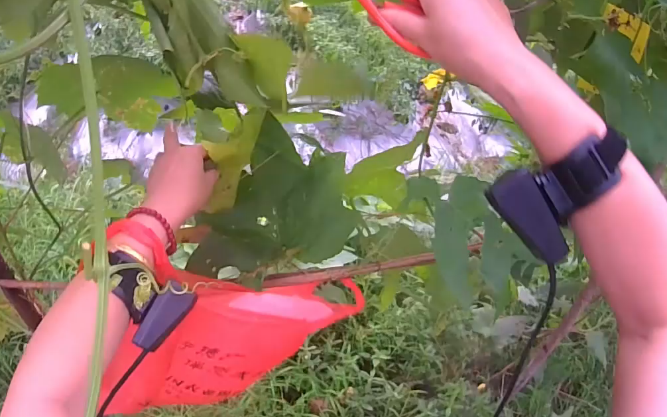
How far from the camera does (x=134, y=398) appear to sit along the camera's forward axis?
17.59 inches

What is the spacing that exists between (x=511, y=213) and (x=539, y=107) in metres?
0.070

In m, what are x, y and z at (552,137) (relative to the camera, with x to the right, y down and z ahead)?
(0.138, -0.042, 0.226)

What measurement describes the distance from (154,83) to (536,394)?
145.3 centimetres

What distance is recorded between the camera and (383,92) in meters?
2.640

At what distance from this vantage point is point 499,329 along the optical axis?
1.358 metres

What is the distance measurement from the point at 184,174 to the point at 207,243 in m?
0.132

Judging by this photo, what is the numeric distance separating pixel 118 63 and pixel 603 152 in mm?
578

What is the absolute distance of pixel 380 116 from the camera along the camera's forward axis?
9.739 feet

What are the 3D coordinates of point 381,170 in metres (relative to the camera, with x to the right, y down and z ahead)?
(0.070, -0.055, 0.587)

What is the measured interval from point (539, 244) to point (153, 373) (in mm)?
432

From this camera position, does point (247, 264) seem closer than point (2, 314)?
Yes

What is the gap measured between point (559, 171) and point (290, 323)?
1.293 feet

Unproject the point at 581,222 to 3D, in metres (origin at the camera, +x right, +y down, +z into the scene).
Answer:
(0.167, 0.011, 0.236)

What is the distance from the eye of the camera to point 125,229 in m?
0.325

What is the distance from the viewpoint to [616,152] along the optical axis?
0.210 meters

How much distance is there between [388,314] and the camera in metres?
1.418

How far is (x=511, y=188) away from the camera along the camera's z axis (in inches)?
9.78

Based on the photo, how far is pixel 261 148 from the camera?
1.728ft
